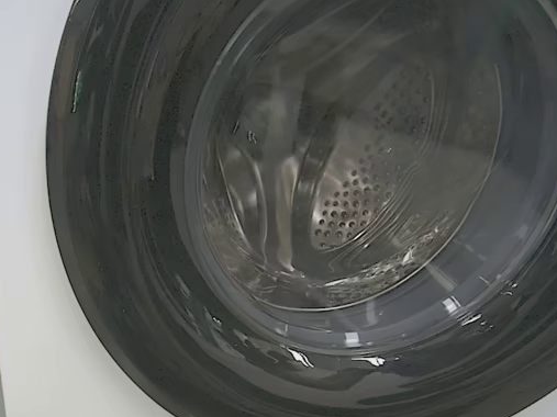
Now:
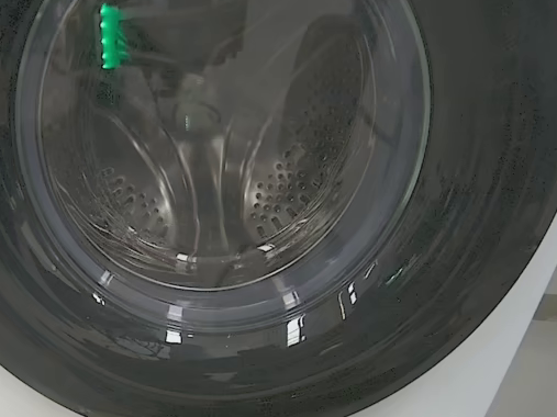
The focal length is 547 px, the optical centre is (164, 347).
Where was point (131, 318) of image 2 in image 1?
[268, 343]
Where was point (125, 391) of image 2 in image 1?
[267, 416]
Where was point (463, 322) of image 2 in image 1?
out of view
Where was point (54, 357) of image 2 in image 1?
[200, 385]
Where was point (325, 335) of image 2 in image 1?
[462, 354]
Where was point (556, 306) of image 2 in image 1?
out of view
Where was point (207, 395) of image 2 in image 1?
out of view
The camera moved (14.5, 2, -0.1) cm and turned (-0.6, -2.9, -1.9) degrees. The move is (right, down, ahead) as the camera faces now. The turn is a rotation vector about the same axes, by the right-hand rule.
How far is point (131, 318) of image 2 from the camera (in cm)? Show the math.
Match in image 1: (268, 343)
Lens distortion: small
Corrected for the turn = (268, 343) rotated by (0.6, 2.9, 1.9) degrees = (297, 341)
Parallax in x = 297 - 131 = 166 px
Pixels from centre = 297 - 164 = 133 px
Depth = (focal length × move right - pixels from centre × move ahead) / parallax = (547 × 14.5 - 133 × (-0.1)) / 166 = (7931.5 - (-13.3)) / 166 = 7944.8 / 166 = 47.9 cm
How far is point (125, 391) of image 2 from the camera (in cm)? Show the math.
Match in image 1: (267, 416)
Lens distortion: small
Corrected for the turn = (267, 416) rotated by (0.6, 2.9, 1.9) degrees = (294, 415)
Parallax in x = 294 - 125 = 169 px
Pixels from centre = 294 - 164 = 130 px
Depth = (focal length × move right - pixels from centre × move ahead) / parallax = (547 × 14.5 - 130 × (-0.1)) / 169 = (7931.5 - (-13)) / 169 = 7944.5 / 169 = 47.0 cm
